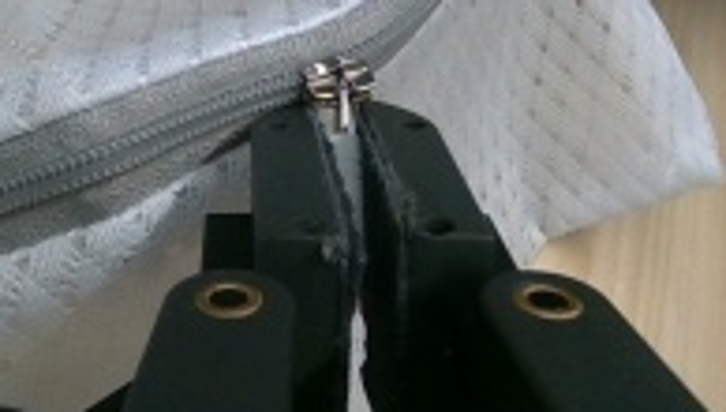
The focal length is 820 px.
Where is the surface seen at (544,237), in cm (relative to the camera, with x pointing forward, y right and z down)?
(19.2, 4.0, 0.7)

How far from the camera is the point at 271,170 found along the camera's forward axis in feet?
0.29

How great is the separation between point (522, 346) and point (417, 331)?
0.01 m

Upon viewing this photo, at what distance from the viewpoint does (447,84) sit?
16.6cm

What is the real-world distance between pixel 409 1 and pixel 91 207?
57 mm

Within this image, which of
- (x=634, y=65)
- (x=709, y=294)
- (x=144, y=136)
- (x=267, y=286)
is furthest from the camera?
(x=709, y=294)

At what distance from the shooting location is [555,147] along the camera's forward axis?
18.6 cm

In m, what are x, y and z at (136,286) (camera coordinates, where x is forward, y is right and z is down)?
(0.105, -0.030, 0.011)

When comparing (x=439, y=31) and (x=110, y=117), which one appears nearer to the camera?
(x=110, y=117)

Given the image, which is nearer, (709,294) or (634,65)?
(634,65)

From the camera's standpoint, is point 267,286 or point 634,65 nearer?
point 267,286

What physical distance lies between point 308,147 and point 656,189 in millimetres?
121

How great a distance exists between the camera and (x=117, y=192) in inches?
3.80

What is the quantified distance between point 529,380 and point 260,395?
20 mm

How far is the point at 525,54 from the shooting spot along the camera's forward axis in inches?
7.05

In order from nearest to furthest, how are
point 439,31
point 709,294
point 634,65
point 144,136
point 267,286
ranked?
point 267,286
point 144,136
point 439,31
point 634,65
point 709,294

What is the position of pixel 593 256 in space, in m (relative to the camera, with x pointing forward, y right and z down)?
(0.197, 0.052, 0.011)

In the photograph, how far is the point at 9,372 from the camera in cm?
9.7

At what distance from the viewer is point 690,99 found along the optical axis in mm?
188

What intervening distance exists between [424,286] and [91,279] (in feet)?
0.15

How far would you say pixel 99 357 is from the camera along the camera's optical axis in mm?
106

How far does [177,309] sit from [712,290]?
0.559ft

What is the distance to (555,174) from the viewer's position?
0.19 metres
